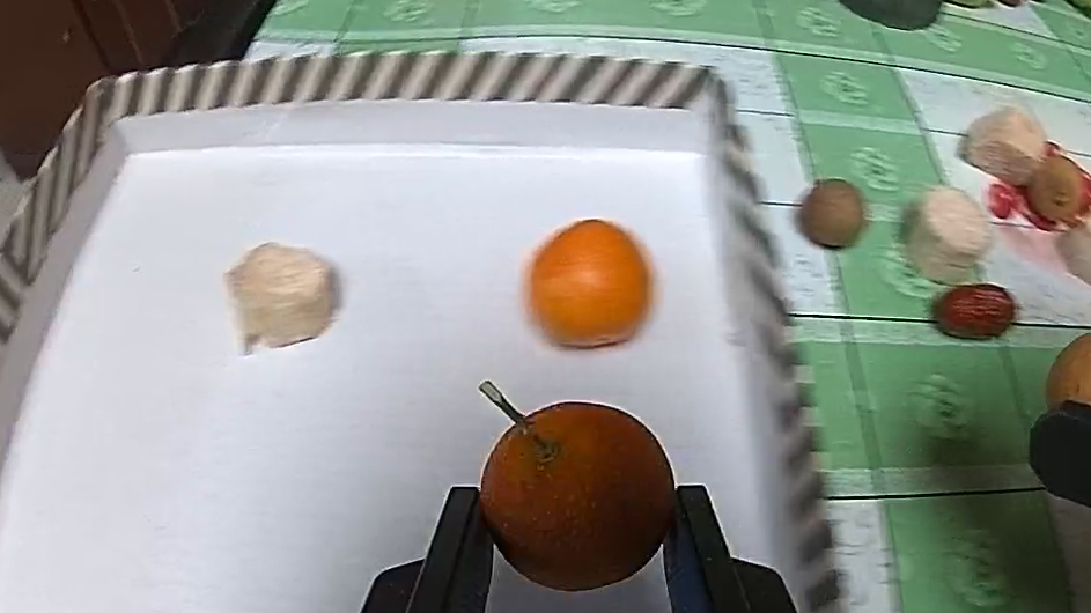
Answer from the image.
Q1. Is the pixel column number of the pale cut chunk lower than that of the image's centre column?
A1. yes

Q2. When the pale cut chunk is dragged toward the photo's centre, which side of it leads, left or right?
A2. right

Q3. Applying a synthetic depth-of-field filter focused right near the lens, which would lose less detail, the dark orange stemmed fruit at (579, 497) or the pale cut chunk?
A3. the dark orange stemmed fruit

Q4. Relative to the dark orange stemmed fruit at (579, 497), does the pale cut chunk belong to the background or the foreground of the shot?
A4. the background

